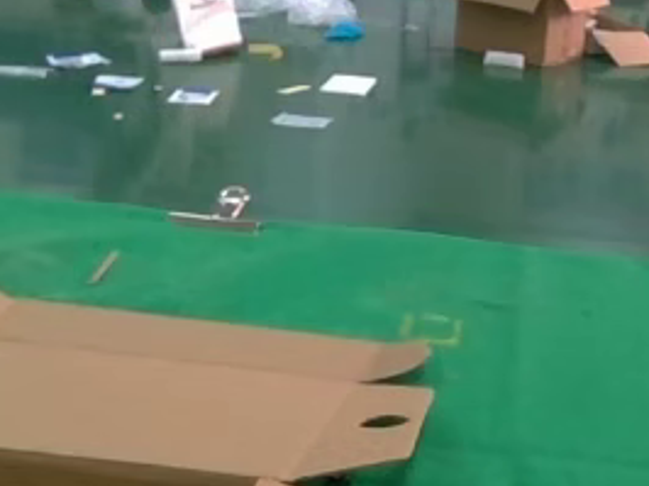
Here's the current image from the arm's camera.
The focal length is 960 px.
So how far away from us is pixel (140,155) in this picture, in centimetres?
About 301.4 centimetres
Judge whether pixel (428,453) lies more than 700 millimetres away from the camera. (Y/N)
N
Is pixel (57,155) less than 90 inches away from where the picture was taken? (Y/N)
N
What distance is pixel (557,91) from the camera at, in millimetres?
About 3698 millimetres
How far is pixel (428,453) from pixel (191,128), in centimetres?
About 281.6 centimetres
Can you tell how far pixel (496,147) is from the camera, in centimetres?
About 314.1 centimetres
